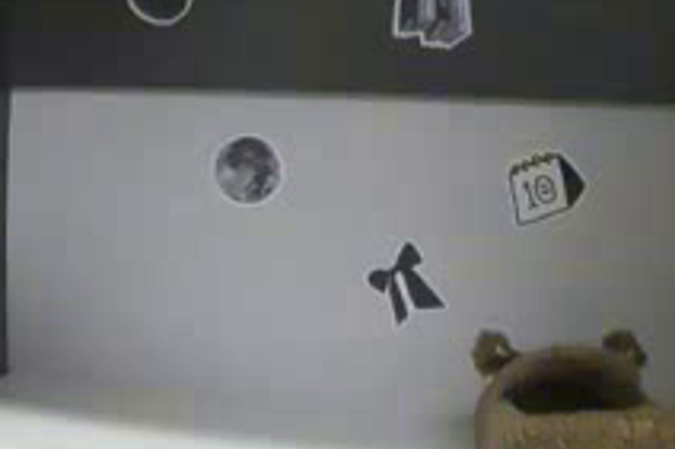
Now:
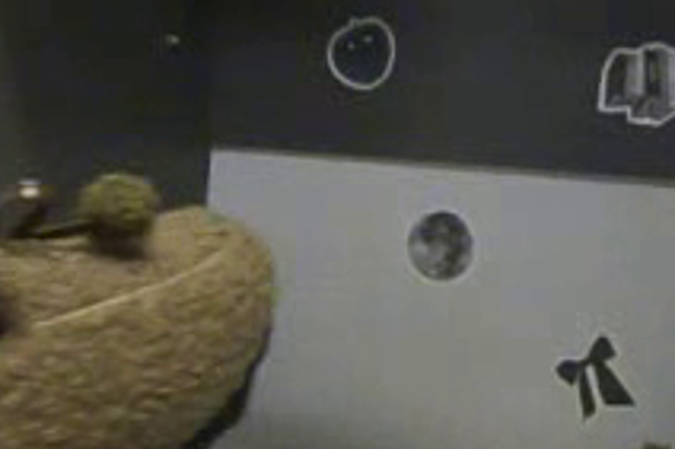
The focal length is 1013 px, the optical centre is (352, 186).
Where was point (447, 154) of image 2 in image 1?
[247, 82]
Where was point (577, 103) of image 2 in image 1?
[373, 30]
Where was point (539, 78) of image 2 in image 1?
[335, 8]
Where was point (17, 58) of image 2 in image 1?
out of view
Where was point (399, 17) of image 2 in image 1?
out of view
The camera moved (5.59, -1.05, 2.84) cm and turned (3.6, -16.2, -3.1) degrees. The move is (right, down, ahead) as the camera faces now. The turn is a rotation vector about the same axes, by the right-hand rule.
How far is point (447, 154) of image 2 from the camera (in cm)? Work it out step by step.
Same point in image 1: (247, 82)
Lens distortion: too large to triangulate
Estimated depth ≈ 55.5 cm
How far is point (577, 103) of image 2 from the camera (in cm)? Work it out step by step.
Same point in image 1: (373, 30)
Lens distortion: too large to triangulate
Estimated depth ≈ 52.2 cm
